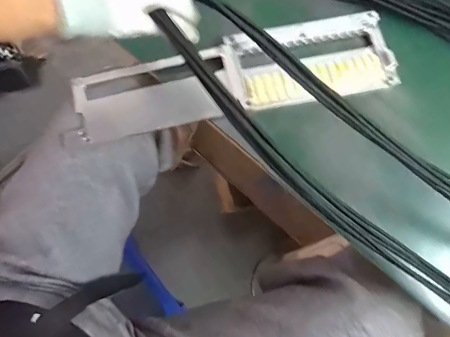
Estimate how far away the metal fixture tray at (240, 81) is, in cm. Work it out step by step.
Opposite edges: (73, 104), (387, 44)
Real span ≈ 39.6 cm
Span in the image = √((387 - 73)² + (104 - 44)²) = 320 px
Focal length ≈ 360 px
Distance = focal length · real span / span in the image = 360 · 39.6 / 320 = 44.5 cm
